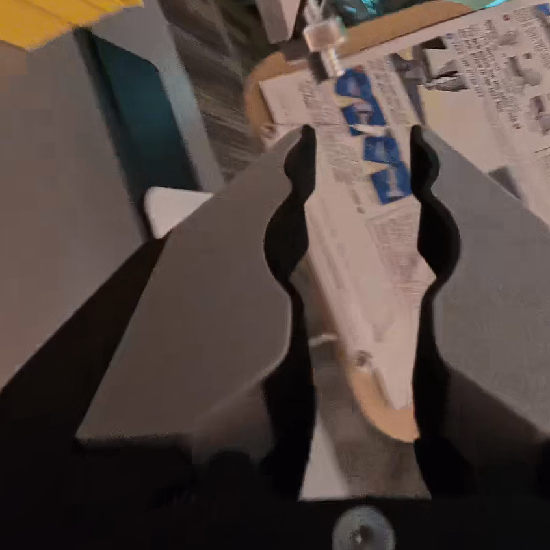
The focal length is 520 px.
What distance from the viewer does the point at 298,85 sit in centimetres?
43.0

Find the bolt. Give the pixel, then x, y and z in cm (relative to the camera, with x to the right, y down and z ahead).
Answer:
[324,53], at (1.3, -5.9, 12.9)

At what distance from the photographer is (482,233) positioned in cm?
9.0

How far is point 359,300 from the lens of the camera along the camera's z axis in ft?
1.348

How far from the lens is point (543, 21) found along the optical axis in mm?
417

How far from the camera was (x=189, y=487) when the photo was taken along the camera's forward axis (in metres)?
0.073

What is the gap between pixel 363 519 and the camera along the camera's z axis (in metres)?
0.057

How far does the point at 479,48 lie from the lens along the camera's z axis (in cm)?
41.7
